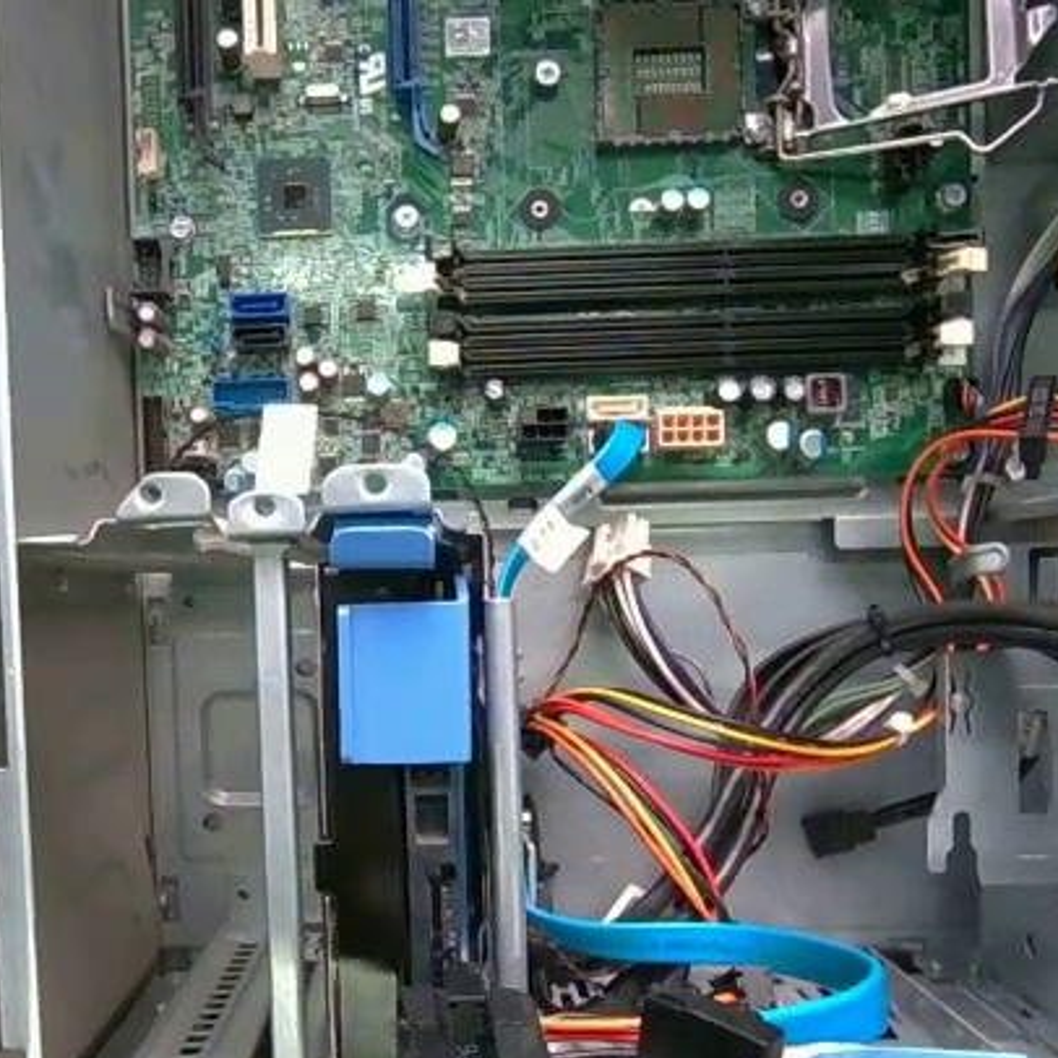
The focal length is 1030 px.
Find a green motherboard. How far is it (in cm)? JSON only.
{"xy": [345, 157], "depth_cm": 29.9}
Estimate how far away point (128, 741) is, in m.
0.30
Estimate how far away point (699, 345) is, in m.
0.29
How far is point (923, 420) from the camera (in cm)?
29.7
